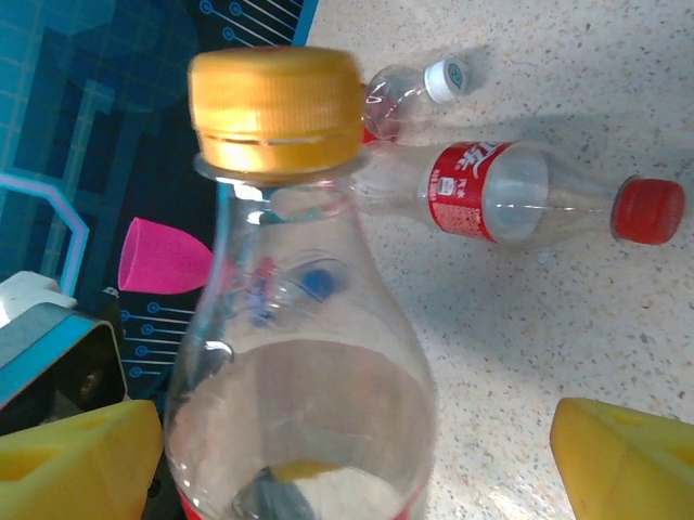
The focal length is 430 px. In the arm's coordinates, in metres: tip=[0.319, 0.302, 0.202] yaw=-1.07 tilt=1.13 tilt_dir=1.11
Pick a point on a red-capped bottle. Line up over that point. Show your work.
Red-capped bottle: pixel (488, 199)
Where the gripper would land: (655, 424)
Error right in the picture ~ -0.036 m
Error up in the picture ~ 0.118 m
Picture right, in the arm's axes = (cos(yaw), sin(yaw)) = (cos(-1.07), sin(-1.07)) = (0.480, -0.877)
Picture up, in the arm's axes = (-sin(yaw), cos(yaw)) = (0.877, 0.480)
Move = error right * picture right + error up * picture up = -0.036 * (0.480, -0.877) + 0.118 * (0.877, 0.480) = (0.086, 0.088) m
New position = tip + move = (0.319, 0.302) + (0.086, 0.088) = (0.405, 0.390) m
Length of the move = sqrt(0.086**2 + 0.088**2) = 0.123 m
Already lined up (within 0.02 m)? 0.123 >= 0.02, so no
